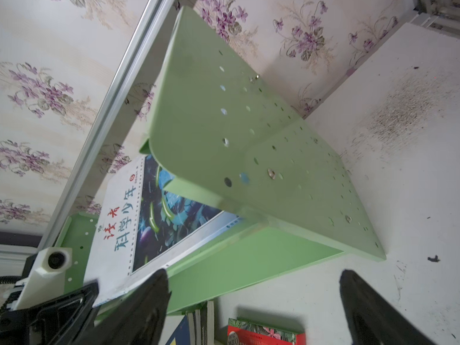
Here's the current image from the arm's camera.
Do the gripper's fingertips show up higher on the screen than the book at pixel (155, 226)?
no
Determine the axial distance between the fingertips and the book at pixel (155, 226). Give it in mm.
100 millimeters
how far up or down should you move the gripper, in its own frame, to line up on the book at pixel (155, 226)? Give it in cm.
down: 6.0 centimeters
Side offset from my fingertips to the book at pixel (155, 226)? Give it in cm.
left: 10.3 centimeters
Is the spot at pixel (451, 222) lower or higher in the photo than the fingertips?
higher
